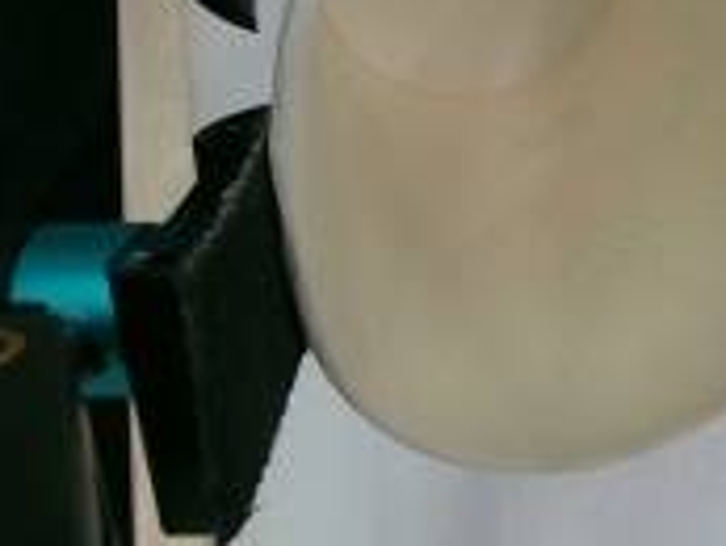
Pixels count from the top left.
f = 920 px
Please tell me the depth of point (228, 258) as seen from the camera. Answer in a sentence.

The estimated depth of point (228, 258) from the camera is 3.2 inches.

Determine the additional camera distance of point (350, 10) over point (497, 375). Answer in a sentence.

Point (350, 10) sits deeper in the scene than point (497, 375), by 1.2 inches.

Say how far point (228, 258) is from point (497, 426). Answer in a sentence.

Going straight from point (228, 258) to point (497, 426) covers 1.6 inches.

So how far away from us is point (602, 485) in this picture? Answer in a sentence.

In this image, the depth of point (602, 485) is roughly 7.4 inches.

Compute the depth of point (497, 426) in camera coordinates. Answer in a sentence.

The depth of point (497, 426) is 4.1 inches.

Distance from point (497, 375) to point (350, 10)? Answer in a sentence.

The actual distance between point (350, 10) and point (497, 375) is close to 2.5 inches.

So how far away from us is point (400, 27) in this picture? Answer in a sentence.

In this image, the depth of point (400, 27) is roughly 5.7 inches.

